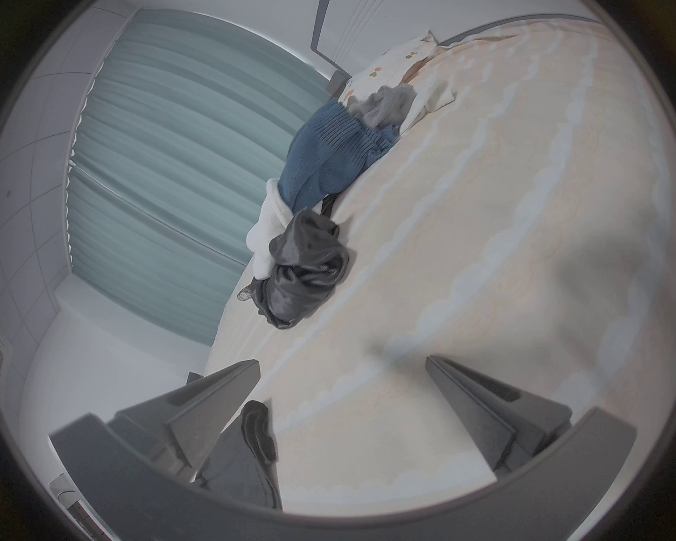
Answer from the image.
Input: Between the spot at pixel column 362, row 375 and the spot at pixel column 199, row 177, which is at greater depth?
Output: The spot at pixel column 199, row 177 is the farther one.
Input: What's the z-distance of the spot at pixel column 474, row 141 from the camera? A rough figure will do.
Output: The camera is 12 cm from the spot at pixel column 474, row 141.
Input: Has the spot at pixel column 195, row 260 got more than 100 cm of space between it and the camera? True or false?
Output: true
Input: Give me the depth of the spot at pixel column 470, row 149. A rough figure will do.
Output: The depth is 12 cm.
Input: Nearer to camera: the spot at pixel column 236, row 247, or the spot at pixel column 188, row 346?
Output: The spot at pixel column 236, row 247 sits closer.
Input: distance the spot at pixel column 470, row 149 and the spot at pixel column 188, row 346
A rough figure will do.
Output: Around 308 cm, point to point.
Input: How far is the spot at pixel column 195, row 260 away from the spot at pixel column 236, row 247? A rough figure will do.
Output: Best guess: 48 cm.
